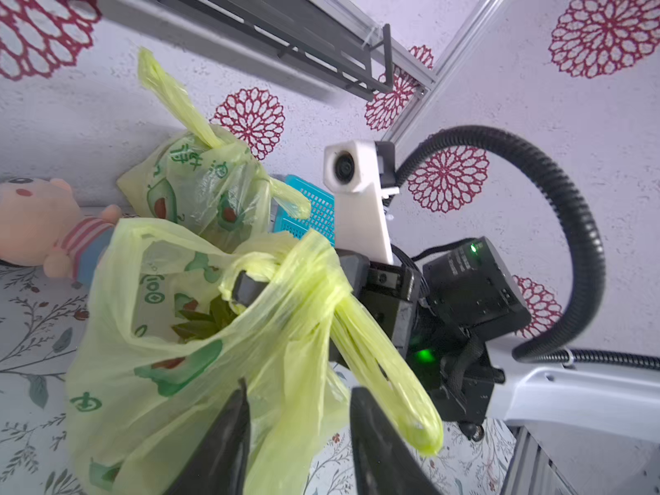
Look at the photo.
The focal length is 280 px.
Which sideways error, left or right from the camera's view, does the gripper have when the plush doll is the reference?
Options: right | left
right
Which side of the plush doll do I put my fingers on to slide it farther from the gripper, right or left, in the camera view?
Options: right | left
right
